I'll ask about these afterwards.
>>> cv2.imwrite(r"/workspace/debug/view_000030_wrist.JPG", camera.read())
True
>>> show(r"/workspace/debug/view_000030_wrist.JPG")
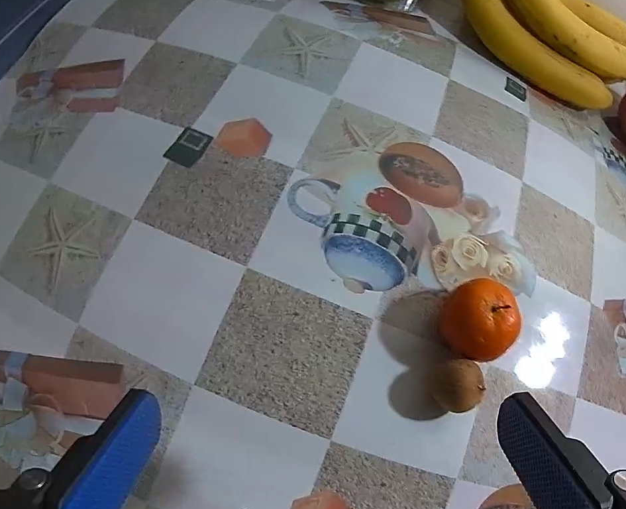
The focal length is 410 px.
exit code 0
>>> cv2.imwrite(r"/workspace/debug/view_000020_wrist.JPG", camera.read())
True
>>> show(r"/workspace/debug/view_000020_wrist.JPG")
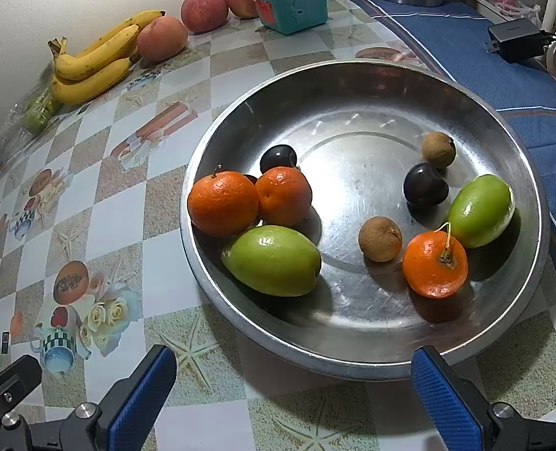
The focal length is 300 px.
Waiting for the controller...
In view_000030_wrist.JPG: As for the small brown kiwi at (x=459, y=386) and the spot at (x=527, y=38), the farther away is the spot at (x=527, y=38).
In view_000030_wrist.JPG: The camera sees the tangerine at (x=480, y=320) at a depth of seventeen centimetres.
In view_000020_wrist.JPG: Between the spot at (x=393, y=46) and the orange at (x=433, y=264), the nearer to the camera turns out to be the orange at (x=433, y=264).
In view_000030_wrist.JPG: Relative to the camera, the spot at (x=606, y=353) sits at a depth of twenty centimetres.
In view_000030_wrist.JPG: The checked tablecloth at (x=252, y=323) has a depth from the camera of nineteen centimetres.
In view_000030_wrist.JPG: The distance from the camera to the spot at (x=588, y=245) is twenty-three centimetres.
